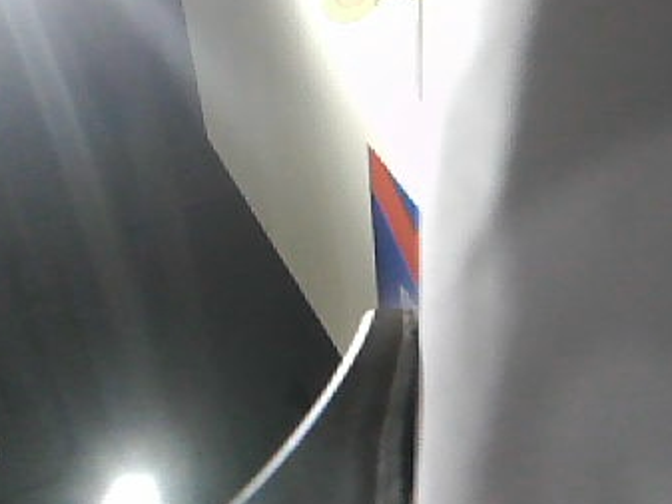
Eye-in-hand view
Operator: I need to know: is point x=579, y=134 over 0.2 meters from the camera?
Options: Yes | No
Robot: No
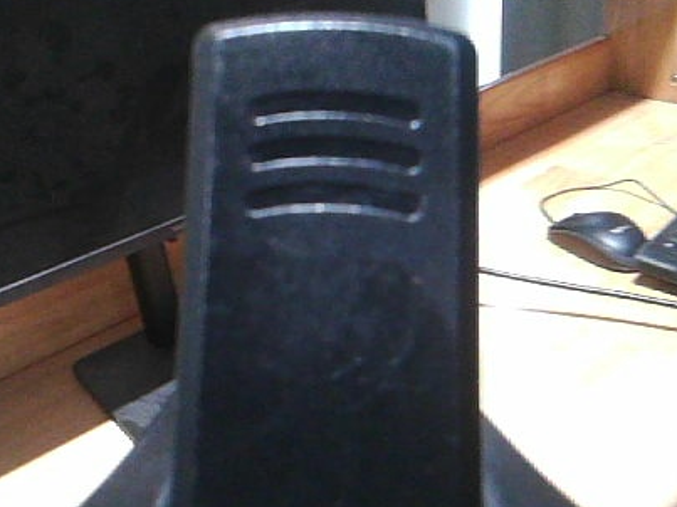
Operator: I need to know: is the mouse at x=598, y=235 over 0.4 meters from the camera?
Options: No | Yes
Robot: Yes
